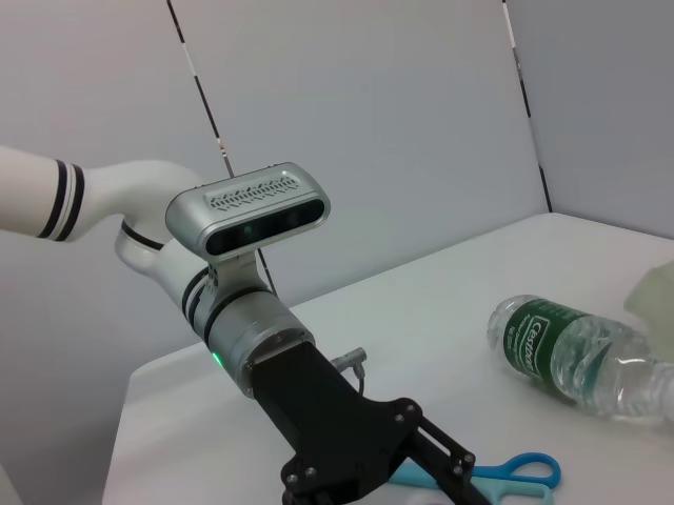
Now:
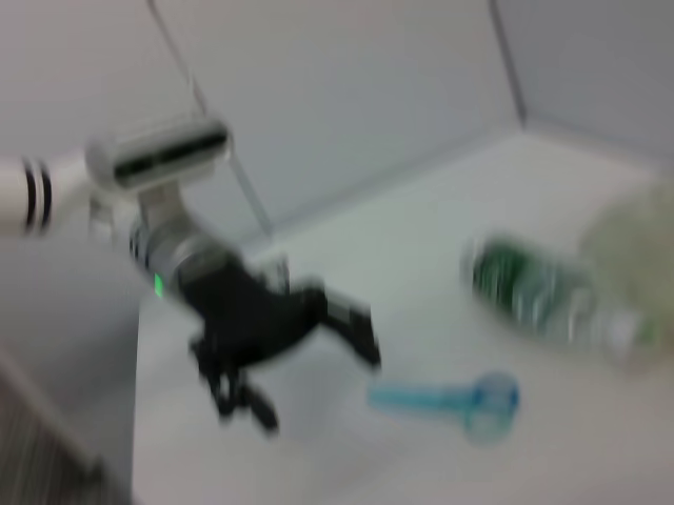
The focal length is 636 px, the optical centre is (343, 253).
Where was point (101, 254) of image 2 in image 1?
[99, 320]
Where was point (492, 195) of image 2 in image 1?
[518, 279]
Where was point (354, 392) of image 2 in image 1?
hidden
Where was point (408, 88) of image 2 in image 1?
[431, 175]
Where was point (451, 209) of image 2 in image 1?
[473, 292]
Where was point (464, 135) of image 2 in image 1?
[487, 226]
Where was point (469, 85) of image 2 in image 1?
[493, 177]
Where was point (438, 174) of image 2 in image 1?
[459, 261]
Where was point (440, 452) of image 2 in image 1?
out of view
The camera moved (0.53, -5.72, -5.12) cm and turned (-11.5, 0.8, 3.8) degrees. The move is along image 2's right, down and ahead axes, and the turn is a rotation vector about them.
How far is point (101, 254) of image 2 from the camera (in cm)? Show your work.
Same point in image 1: (99, 320)
Lens distortion: small
Without the rotation = (99, 320) rotated by (11.5, -0.8, -3.8) degrees = (90, 208)
Parallax in y = 208 - 254 = -46 px
Pixels from centre = 208 - 253 = -45 px
Depth = (focal length × move down - pixels from centre × move ahead) / parallax = (636 × (-5.72) - (-45) × (-5.12)) / (-46) = (-3637.92 - 230.4) / (-46) = -3868.32 / (-46) = 84.1 cm
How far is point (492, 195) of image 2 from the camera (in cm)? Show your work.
Same point in image 1: (518, 279)
Lens distortion: small
Without the rotation = (518, 279) rotated by (11.5, -0.8, -3.8) degrees = (508, 139)
Parallax in y = 139 - 195 = -56 px
Pixels from centre = 139 - 253 = -114 px
Depth = (focal length × move down - pixels from centre × move ahead) / parallax = (636 × (-5.72) - (-114) × (-5.12)) / (-56) = (-3637.92 - 583.68) / (-56) = -4221.6 / (-56) = 75.4 cm
